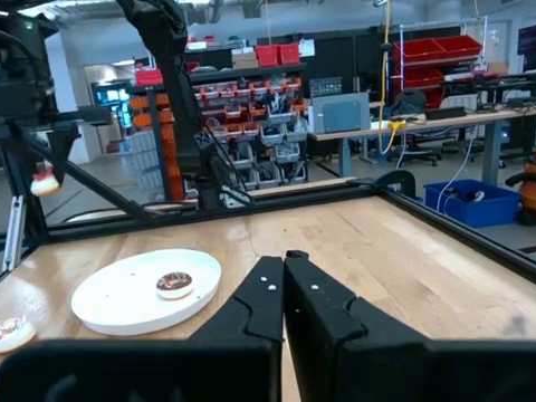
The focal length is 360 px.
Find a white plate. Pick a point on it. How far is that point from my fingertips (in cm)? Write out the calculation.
Where the fingertips would meet: pixel (280, 263), depth ≈ 10.9 cm
White plate: pixel (118, 306), depth ≈ 46.2 cm
Ahead = object depth - fingertip depth = 46.2 - 10.9 = 35.3 cm
Right of the fingertips ≈ -17.3 cm
Down from the fingertips ≈ 11.6 cm
Total distance = sqrt(ahead^2 + right^2 + down^2) = sqrt(35.3^2 + (-17.3)^2 + 11.6^2) = 41.0 cm
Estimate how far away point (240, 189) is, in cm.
78.5
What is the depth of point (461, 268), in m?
0.458
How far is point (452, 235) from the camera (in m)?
0.548
